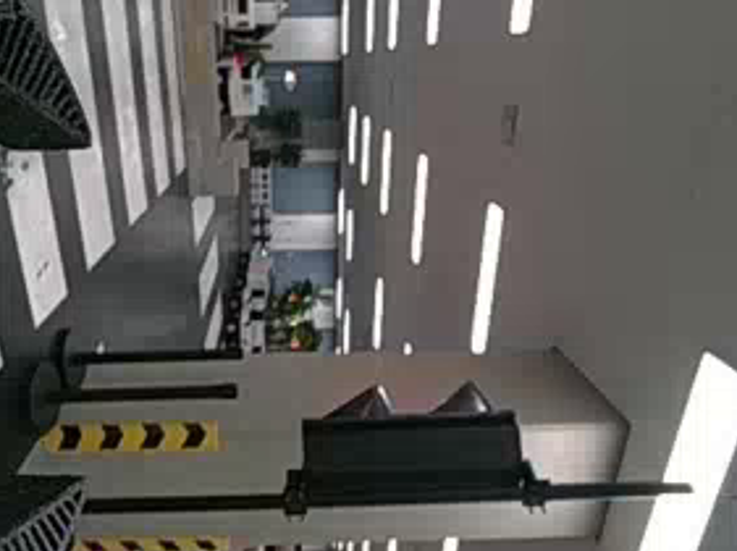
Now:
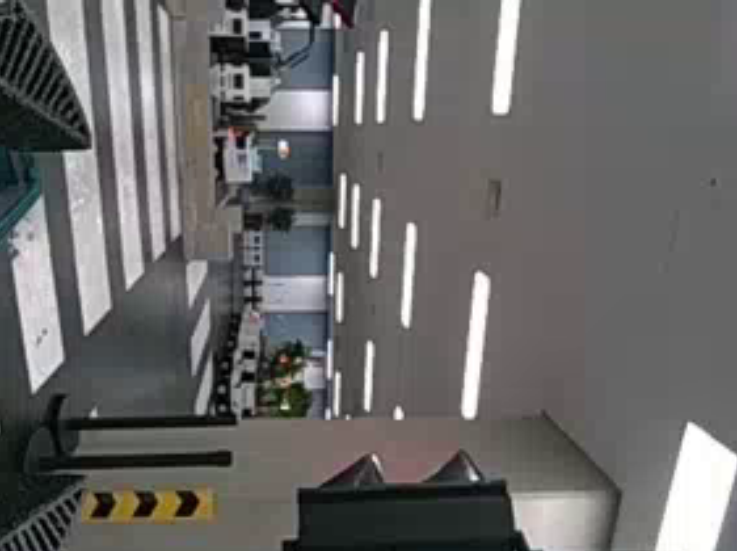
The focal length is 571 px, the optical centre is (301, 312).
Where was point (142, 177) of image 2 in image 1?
[143, 108]
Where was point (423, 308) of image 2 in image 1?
[434, 243]
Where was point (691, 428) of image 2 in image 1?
[707, 358]
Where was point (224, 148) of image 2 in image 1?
[229, 78]
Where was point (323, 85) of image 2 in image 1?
[333, 10]
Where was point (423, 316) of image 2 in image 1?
[433, 251]
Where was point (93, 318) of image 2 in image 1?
[95, 253]
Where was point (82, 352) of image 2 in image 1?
[85, 288]
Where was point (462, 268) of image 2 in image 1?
[475, 201]
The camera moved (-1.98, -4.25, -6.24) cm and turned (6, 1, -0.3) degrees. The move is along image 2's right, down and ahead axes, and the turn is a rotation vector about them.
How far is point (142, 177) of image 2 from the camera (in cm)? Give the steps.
Same point in image 1: (143, 108)
Lens distortion: small
Corrected for the turn = (143, 108) rotated by (-6, -1, 0.3) degrees = (138, 172)
Disparity in y = 172 − 177 = -5 px, too small to triangulate
Depth ≈ 464.6 cm
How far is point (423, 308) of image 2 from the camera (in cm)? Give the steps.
Same point in image 1: (434, 243)
Lens distortion: small
Corrected for the turn = (434, 243) rotated by (-6, -1, 0.3) degrees = (423, 304)
Disparity in y = 304 − 308 = -4 px, too small to triangulate
Depth ≈ 615.8 cm
